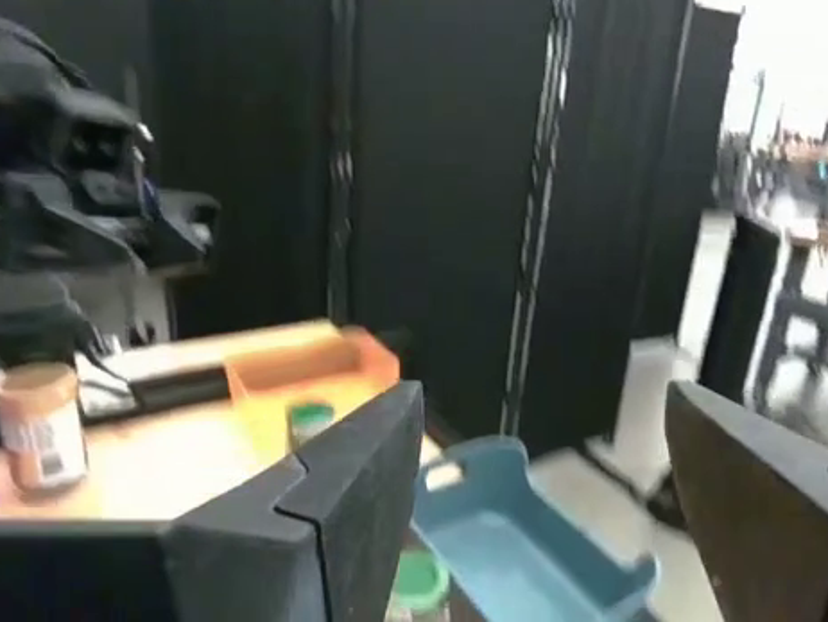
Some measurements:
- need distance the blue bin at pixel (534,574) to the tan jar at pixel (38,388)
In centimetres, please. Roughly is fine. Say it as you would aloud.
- Forty-seven centimetres.
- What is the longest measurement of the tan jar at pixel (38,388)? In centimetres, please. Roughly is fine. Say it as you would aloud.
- Eleven centimetres.
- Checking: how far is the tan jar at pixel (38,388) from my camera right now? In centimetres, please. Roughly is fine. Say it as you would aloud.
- Fifty centimetres.
